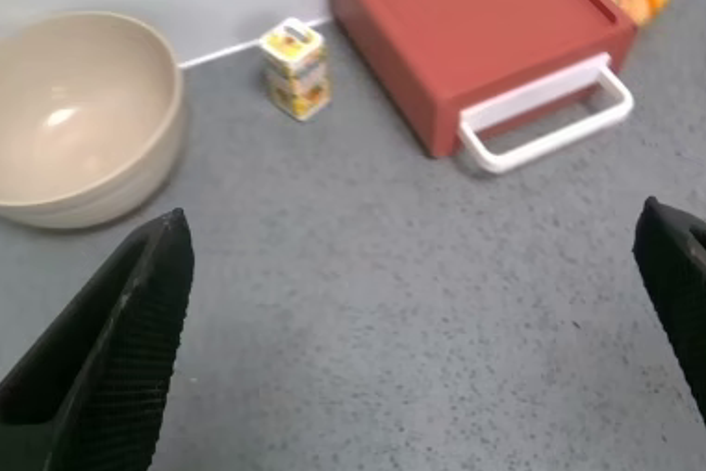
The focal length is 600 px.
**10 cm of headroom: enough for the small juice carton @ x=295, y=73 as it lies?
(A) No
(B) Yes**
B

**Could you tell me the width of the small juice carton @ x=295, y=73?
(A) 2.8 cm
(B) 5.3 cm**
B

